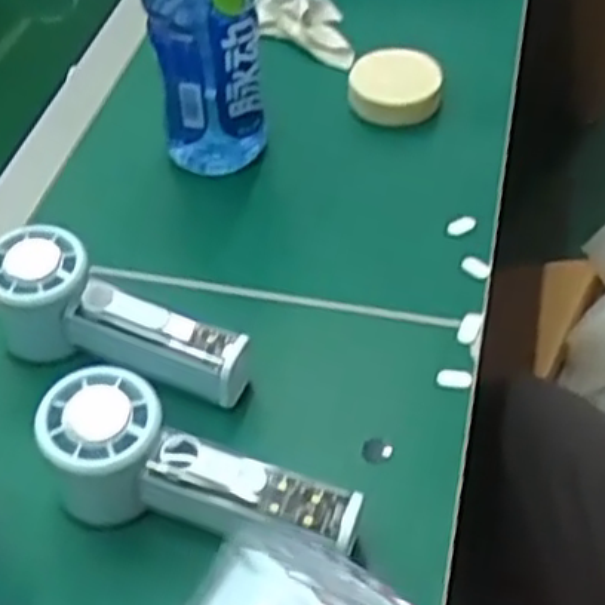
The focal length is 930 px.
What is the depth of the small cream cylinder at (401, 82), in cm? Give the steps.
Edge pixels: (347, 87), (442, 87)
Real span ≈ 6.8 cm
Apparent span = 442 − 347 = 95 px
Distance from the camera = focal length × real span ÷ apparent span = 930 × 6.8 ÷ 95 = 66.6 cm
